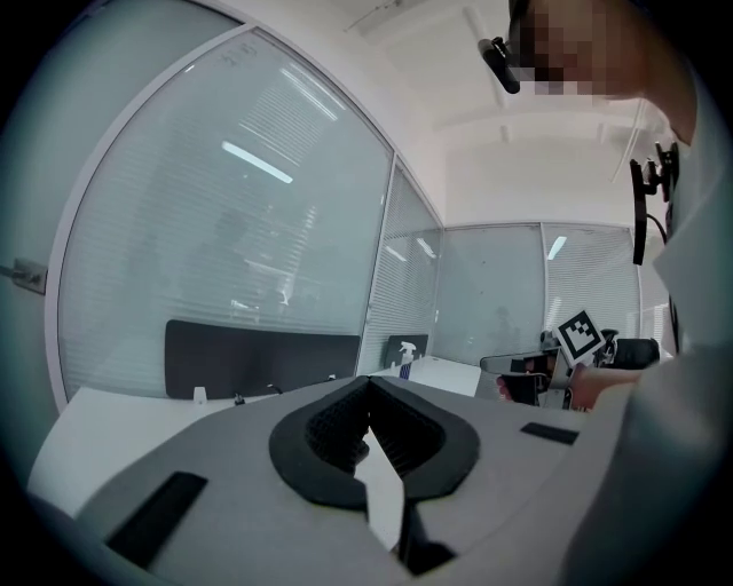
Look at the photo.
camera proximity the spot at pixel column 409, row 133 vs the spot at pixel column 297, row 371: the spot at pixel column 297, row 371
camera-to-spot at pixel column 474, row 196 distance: 1.88 meters
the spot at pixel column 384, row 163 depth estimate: 1.04 meters
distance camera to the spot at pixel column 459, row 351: 1.67 meters
